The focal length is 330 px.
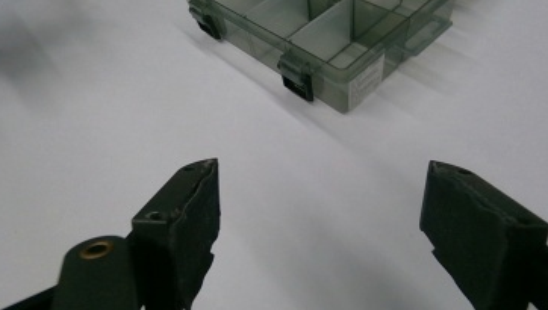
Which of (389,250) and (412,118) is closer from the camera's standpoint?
(389,250)

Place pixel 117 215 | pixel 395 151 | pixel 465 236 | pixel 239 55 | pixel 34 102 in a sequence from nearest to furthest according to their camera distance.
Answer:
pixel 465 236
pixel 395 151
pixel 117 215
pixel 239 55
pixel 34 102

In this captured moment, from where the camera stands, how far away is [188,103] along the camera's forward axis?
266 millimetres

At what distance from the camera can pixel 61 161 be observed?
262mm

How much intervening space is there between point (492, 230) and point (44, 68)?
40.3 cm

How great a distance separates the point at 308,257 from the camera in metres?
0.18

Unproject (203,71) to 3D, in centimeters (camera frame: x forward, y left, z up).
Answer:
(28.2, 5.9, 7.1)

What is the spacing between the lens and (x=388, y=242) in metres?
0.17

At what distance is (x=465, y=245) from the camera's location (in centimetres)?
7.8

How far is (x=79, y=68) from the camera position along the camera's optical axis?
0.33 meters

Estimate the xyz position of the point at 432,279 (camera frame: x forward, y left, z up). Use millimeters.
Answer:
(159, -78, -61)

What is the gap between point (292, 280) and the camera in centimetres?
17.4

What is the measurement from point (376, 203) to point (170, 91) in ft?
0.62

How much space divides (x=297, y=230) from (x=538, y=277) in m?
0.13

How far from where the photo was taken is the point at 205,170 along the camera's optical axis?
0.301ft

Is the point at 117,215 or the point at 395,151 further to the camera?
the point at 117,215

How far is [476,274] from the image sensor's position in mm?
75

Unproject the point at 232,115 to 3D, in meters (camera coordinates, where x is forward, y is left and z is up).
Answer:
(0.248, 0.031, 0.029)

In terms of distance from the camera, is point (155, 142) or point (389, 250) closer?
point (389, 250)

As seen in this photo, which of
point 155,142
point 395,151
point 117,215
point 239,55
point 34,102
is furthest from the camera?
point 34,102

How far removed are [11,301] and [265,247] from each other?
159 mm

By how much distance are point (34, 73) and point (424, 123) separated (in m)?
0.37
